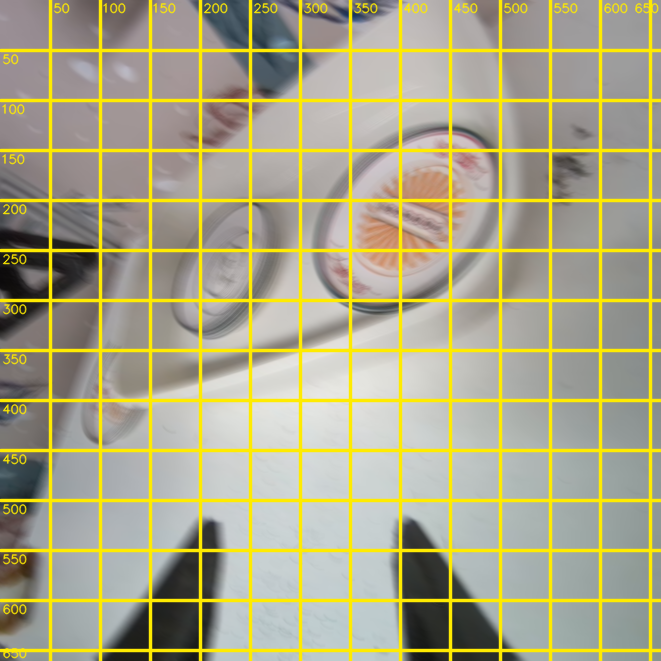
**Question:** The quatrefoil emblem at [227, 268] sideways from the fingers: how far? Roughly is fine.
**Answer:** Left: 10 cm

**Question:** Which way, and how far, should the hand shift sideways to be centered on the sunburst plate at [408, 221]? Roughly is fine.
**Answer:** Right: 10 cm

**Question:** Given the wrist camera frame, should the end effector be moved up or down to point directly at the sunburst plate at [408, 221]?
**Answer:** Up

